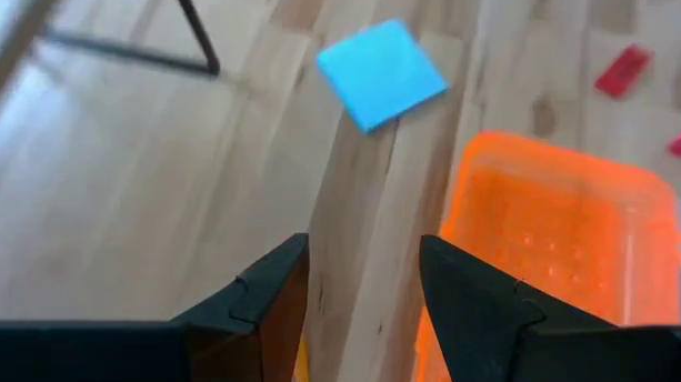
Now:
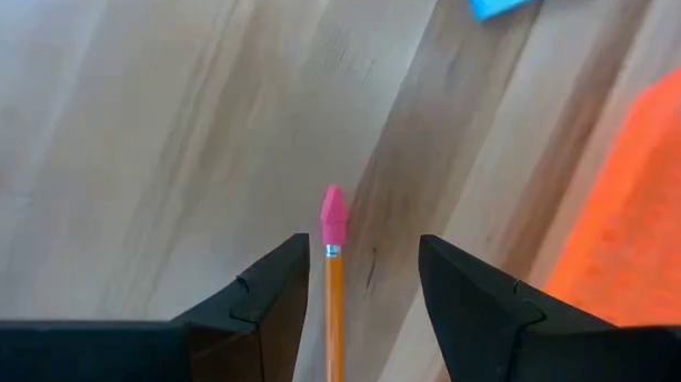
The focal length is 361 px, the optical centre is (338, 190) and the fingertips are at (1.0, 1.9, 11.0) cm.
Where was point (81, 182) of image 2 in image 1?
[125, 252]
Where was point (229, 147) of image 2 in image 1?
[221, 220]
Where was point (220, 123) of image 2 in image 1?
[215, 206]
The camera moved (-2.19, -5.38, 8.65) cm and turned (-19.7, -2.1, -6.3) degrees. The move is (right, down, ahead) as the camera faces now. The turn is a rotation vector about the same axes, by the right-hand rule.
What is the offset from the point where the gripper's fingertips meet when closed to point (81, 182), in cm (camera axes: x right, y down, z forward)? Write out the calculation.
In image 1: (125, 252)
Lens distortion: small
Without the rotation = (125, 252) rotated by (19.7, 2.1, 6.3) degrees = (142, 104)
Disparity in y = 104 - 182 = -78 px
Pixels from centre = 104 - 190 = -86 px
Depth = (focal length * move down - pixels from centre * move ahead) / disparity = (361 * (-5.38) - (-86) * 8.65) / (-78) = (-1942.18 - (-743.9)) / (-78) = -1198.28 / (-78) = 15.4 cm
Right of the camera = (x - centre x) * depth / focal length = (81 - 338) * 15.4 / 361 = -11.0 cm
Down from the camera = (y - centre y) * depth / focal length = (182 - 190) * 15.4 / 361 = -0.3 cm
Offset = (right, down, depth) - fingertips = (-11.0, -0.3, 15.4) - (1.0, 1.9, 11.0) = (-12.0, -2.2, 4.4) cm
Would closing now pinch that exact spot? no
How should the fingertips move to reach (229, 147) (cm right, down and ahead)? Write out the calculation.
In image 1: (221, 220)
Lens distortion: small
Without the rotation = (221, 220) rotated by (19.7, 2.1, 6.3) degrees = (236, 81)
Disparity in y = 81 - 147 = -66 px
Pixels from centre = 81 - 190 = -109 px
Depth = (focal length * move down - pixels from centre * move ahead) / disparity = (361 * (-5.38) - (-109) * 8.65) / (-66) = (-1942.18 - (-942.85)) / (-66) = -999.33 / (-66) = 15.1 cm
Right of the camera = (x - centre x) * depth / focal length = (229 - 338) * 15.1 / 361 = -4.6 cm
Down from the camera = (y - centre y) * depth / focal length = (147 - 190) * 15.1 / 361 = -1.8 cm
Offset = (right, down, depth) - fingertips = (-4.6, -1.8, 15.1) - (1.0, 1.9, 11.0) = (-5.6, -3.7, 4.1) cm
Would closing now pinch that exact spot? no
